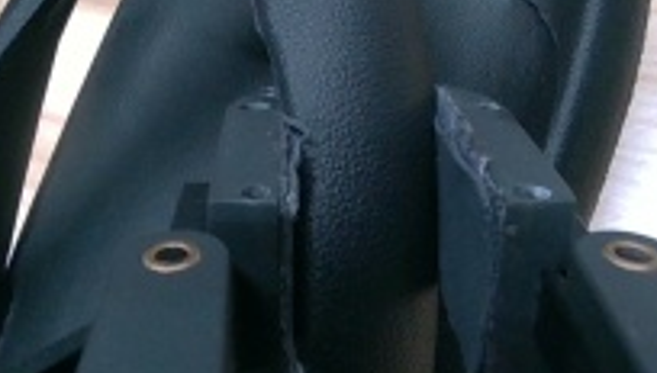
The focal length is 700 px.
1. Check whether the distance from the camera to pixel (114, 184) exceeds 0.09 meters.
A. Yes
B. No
A. Yes
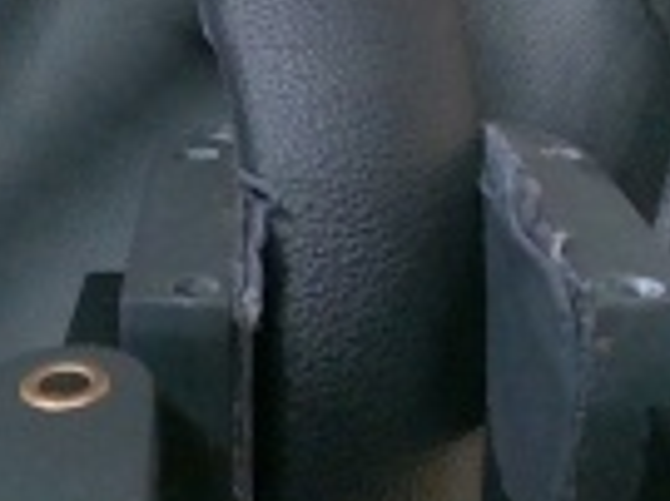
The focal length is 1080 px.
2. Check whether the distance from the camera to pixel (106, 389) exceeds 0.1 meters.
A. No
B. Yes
A. No
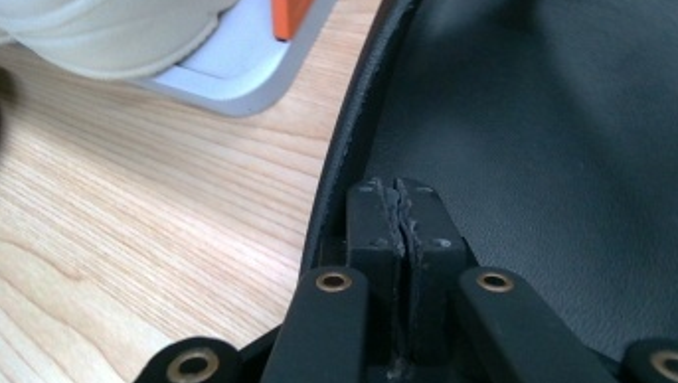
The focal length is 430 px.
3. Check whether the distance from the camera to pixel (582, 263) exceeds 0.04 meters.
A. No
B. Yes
B. Yes
